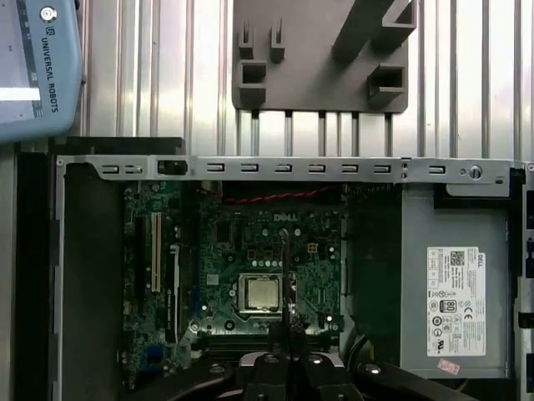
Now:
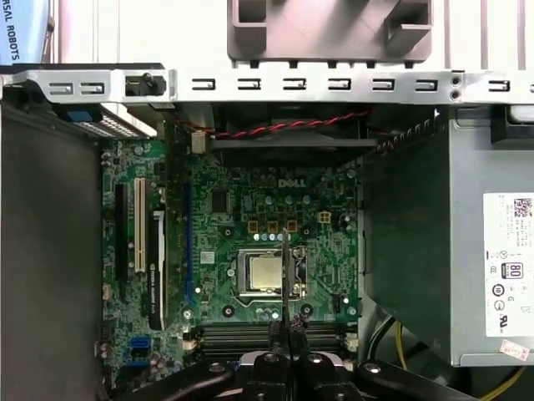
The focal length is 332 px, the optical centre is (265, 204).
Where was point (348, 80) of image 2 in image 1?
[323, 166]
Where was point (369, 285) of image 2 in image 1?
[349, 305]
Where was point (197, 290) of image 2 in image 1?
[203, 307]
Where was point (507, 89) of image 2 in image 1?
[443, 172]
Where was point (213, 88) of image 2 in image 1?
[222, 170]
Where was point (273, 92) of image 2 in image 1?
[267, 174]
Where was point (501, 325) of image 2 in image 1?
[439, 347]
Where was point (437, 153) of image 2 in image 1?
[395, 213]
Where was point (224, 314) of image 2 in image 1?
[226, 328]
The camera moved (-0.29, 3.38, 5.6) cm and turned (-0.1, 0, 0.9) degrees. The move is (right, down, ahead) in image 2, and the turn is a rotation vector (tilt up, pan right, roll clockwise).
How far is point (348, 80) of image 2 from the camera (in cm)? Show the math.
Match in image 1: (323, 166)
Lens distortion: small
Corrected for the turn = (323, 166) rotated by (0.1, 0, -0.9) degrees = (322, 165)
Disparity in y = 165 - 80 = 85 px
Pixels from centre = 165 - 204 = -39 px
Depth = (focal length × move down - pixels from centre × move ahead) / disparity = (332 × 3.38 - (-39) × 5.6) / 85 = (1122.16 - (-218.4)) / 85 = 1340.56 / 85 = 15.8 cm
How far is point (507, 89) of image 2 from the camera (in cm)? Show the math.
Match in image 1: (443, 172)
Lens distortion: small
Corrected for the turn = (443, 172) rotated by (0.1, 0, -0.9) degrees = (443, 169)
Disparity in y = 169 - 89 = 80 px
Pixels from centre = 169 - 204 = -35 px
Depth = (focal length × move down - pixels from centre × move ahead) / disparity = (332 × 3.38 - (-35) × 5.6) / 80 = (1122.16 - (-196)) / 80 = 1318.16 / 80 = 16.5 cm
